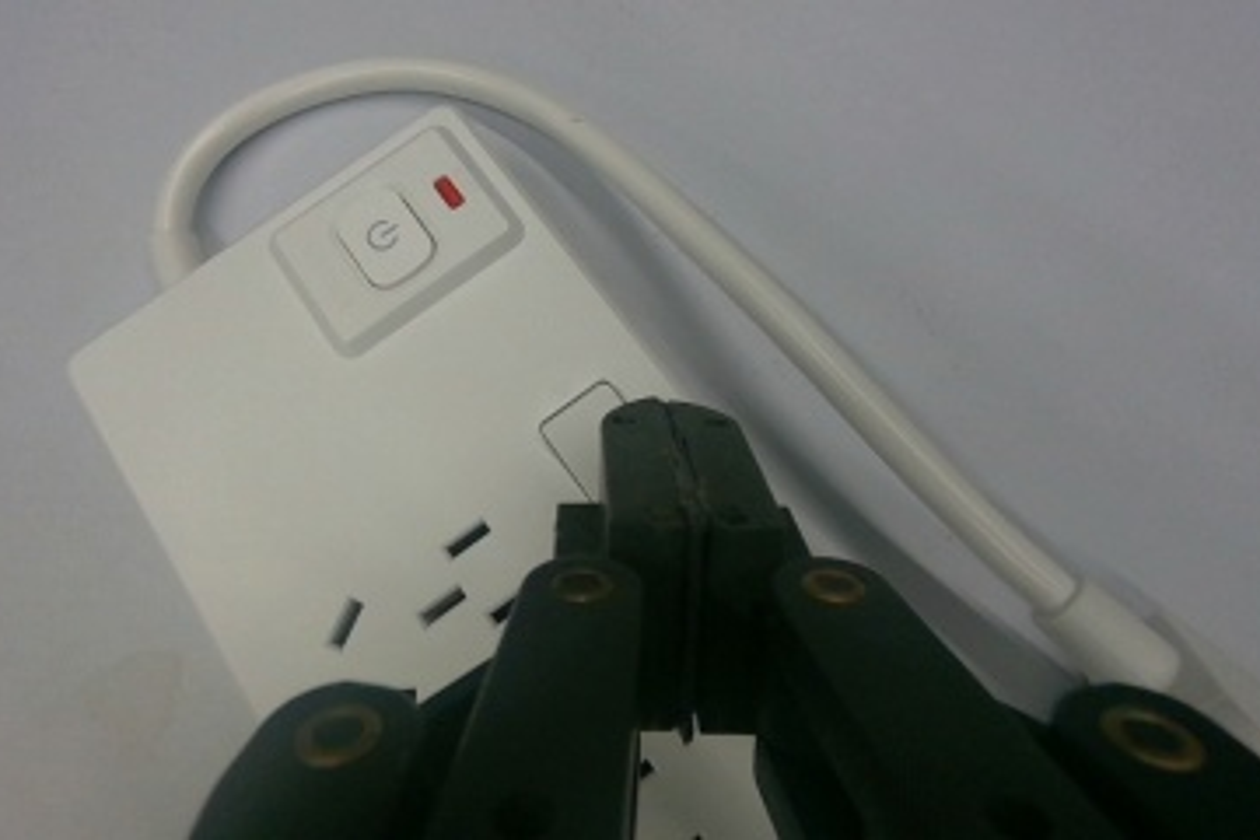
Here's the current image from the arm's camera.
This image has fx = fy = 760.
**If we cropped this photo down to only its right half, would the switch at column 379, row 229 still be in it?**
No

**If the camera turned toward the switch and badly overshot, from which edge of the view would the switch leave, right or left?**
Right

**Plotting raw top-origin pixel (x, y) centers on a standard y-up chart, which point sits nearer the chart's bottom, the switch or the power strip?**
The switch

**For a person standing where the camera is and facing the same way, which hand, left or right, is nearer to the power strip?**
Left

